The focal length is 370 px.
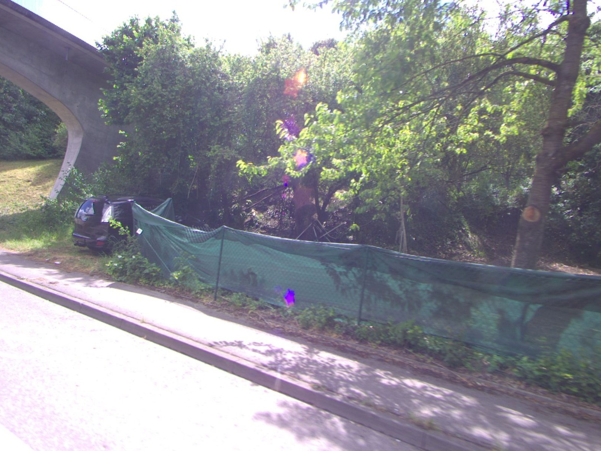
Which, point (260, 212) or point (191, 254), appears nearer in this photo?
point (191, 254)

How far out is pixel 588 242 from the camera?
15.8 metres

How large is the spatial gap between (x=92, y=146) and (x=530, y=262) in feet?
60.9

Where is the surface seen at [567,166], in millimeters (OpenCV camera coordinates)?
(3264, -689, 4763)

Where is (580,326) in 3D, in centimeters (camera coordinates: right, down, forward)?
(311, 108, 428)

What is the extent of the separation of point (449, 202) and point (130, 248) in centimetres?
1460

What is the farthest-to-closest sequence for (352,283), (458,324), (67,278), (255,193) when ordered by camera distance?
(255,193)
(67,278)
(352,283)
(458,324)

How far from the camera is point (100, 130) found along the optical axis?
17744mm

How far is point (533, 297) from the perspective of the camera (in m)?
4.54

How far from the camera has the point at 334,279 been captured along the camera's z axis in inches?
234

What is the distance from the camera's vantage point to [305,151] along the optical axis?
5.85 meters

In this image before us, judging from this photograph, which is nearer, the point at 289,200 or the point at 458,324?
the point at 458,324

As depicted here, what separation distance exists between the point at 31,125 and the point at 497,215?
32860 millimetres

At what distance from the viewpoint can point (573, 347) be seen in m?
4.53

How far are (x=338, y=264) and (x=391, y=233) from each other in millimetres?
11361

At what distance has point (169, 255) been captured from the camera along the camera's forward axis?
7.63 metres

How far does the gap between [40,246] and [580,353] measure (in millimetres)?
12781

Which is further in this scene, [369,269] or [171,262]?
[171,262]

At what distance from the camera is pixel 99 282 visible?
7311 millimetres

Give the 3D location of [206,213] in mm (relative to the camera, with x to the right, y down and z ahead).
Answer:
(-4289, -535, 16555)

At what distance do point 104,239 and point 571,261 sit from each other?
1826 cm

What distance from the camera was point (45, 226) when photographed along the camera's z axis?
12451 millimetres

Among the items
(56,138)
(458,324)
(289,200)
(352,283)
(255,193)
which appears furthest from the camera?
(56,138)
